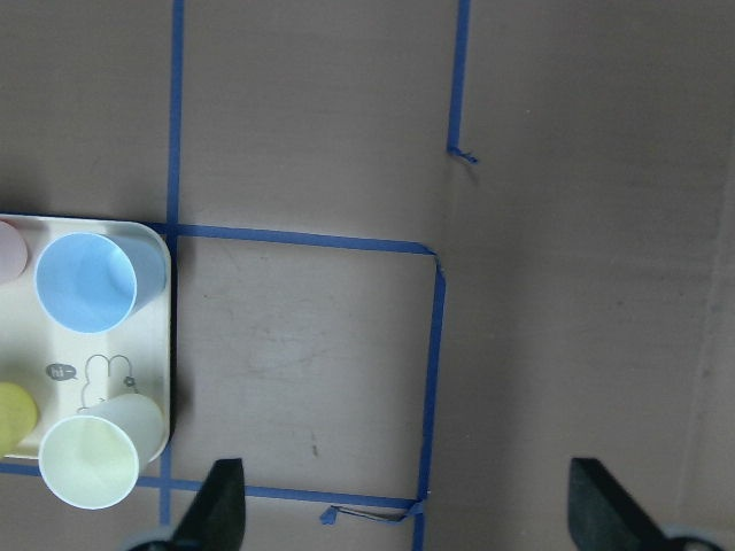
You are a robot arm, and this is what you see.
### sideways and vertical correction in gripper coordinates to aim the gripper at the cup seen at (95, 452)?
25.5 centimeters to the left, 13.0 centimeters down

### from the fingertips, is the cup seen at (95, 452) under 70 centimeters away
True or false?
True

